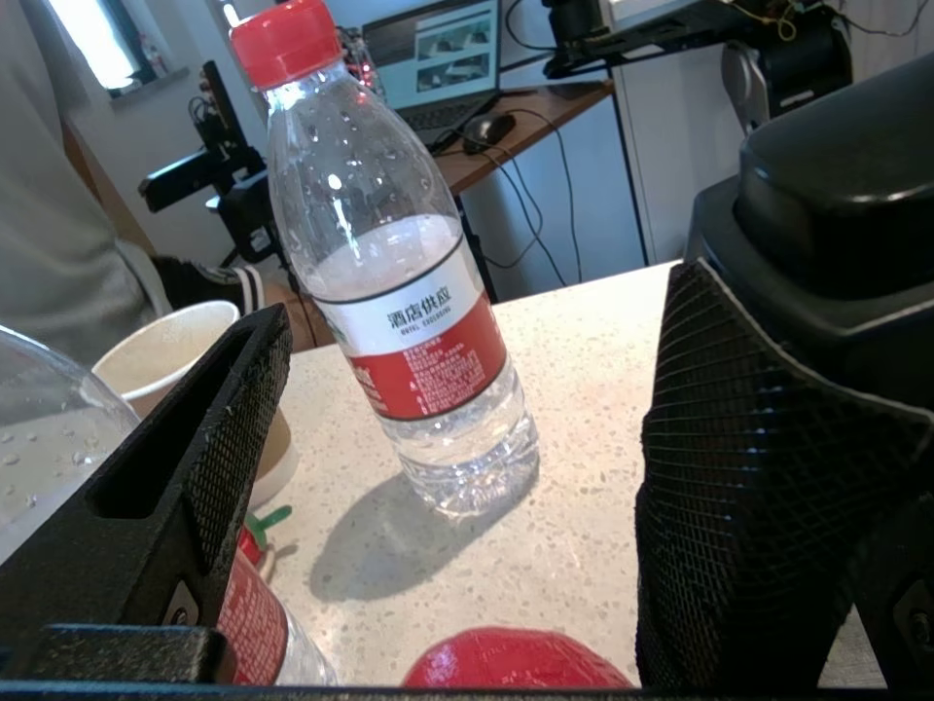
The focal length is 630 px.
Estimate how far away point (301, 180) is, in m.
0.21
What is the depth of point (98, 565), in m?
0.07
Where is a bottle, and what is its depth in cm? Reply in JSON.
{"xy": [396, 273], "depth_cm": 22.1}
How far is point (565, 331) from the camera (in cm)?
38.7
